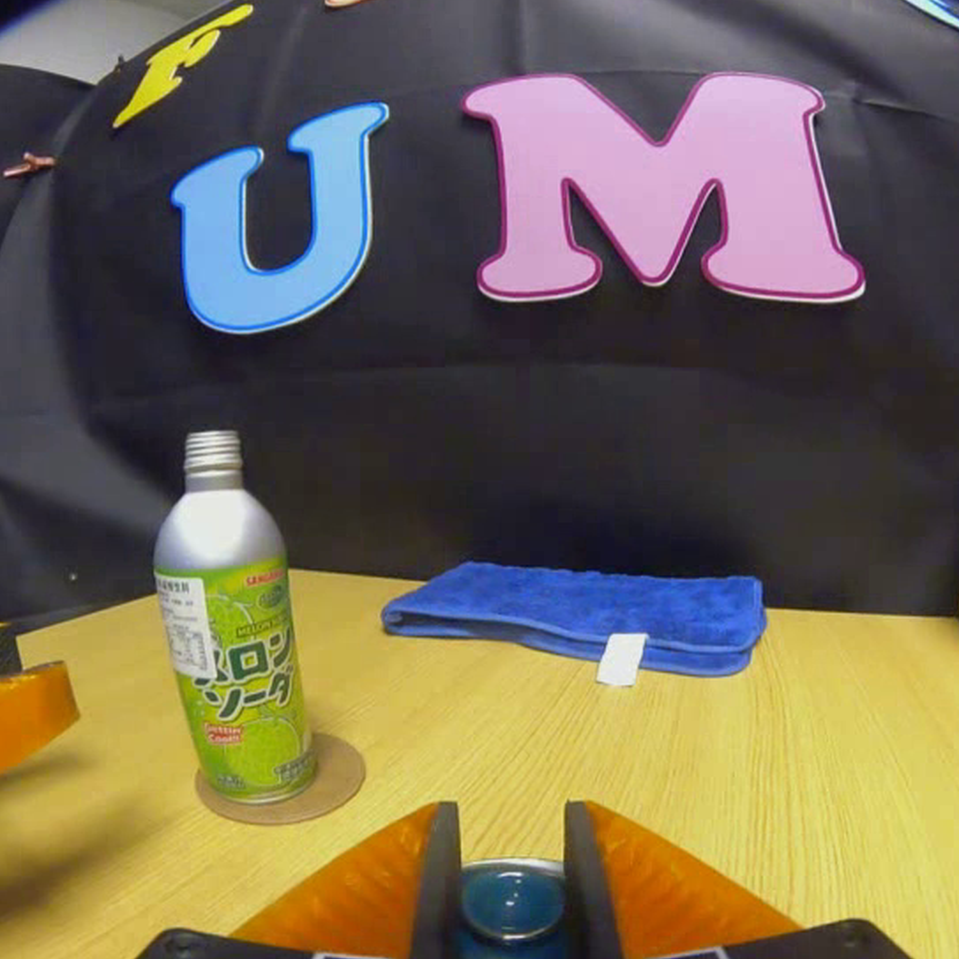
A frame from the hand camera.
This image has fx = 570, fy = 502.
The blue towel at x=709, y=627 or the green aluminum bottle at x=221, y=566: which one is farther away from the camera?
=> blue towel
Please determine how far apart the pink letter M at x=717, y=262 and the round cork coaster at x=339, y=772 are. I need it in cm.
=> 56.4
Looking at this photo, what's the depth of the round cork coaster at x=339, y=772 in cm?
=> 29.1
